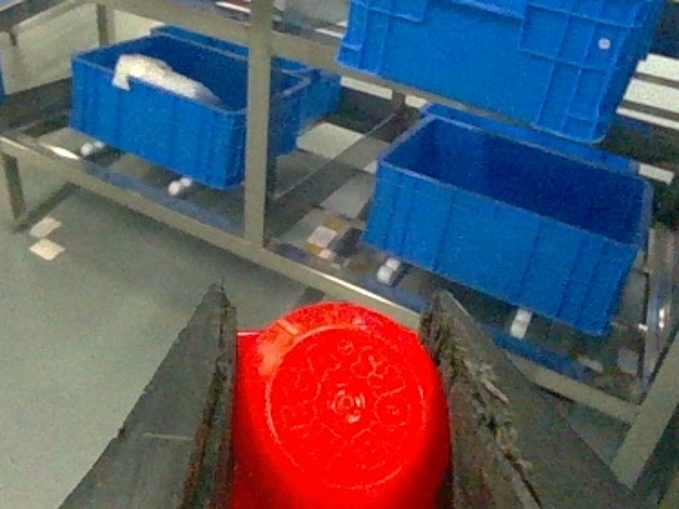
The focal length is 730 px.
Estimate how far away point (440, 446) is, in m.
0.08
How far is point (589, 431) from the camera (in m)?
1.31
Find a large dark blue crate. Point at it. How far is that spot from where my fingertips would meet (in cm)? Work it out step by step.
Where the fingertips would meet: pixel (323, 311), depth ≈ 10.1 cm
Large dark blue crate: pixel (534, 226), depth ≈ 112.3 cm
Forward = object depth - fingertip depth = 112.3 - 10.1 = 102.2 cm
Right of the fingertips ≈ 41.8 cm
Down from the fingertips ≈ 10.0 cm
Total distance = sqrt(forward^2 + right^2 + down^2) = sqrt(102.2^2 + 41.8^2 + 10.0^2) = 110.9 cm
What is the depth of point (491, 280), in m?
1.20
